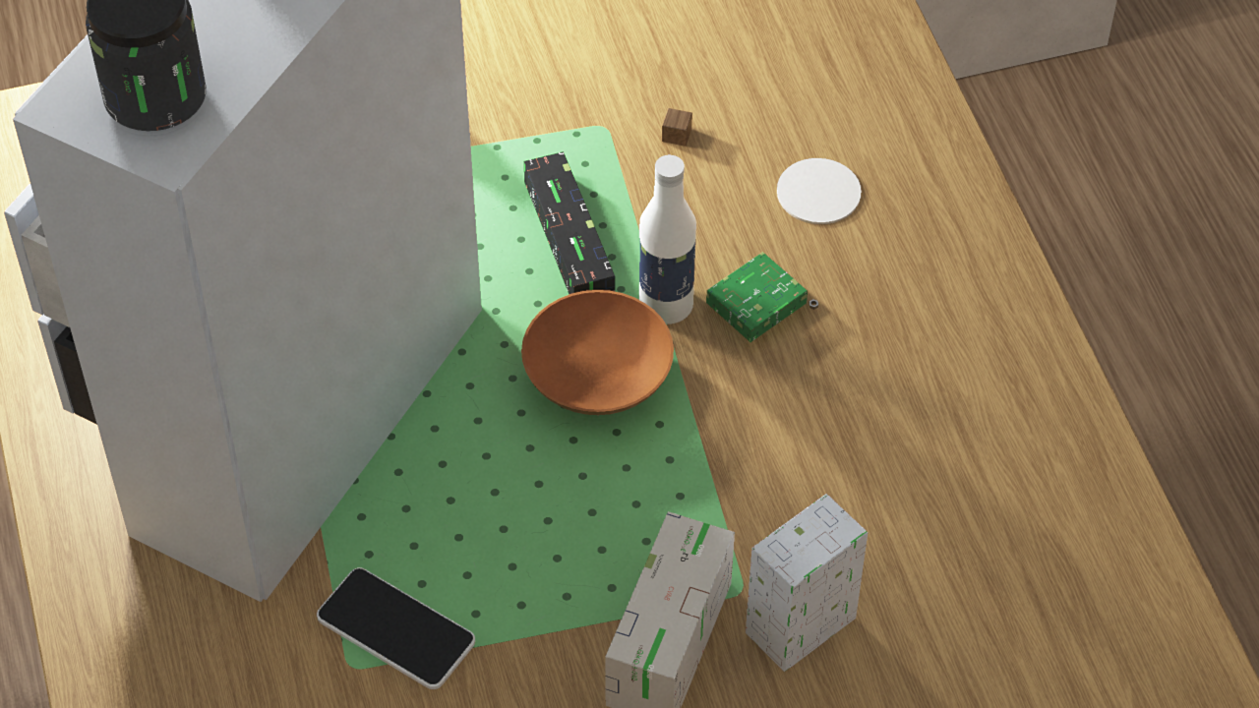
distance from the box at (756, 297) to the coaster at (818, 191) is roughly 0.2 meters
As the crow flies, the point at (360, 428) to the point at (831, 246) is 0.6 meters.
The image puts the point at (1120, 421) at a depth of 2.8 meters.
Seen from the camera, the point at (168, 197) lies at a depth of 2.1 meters.
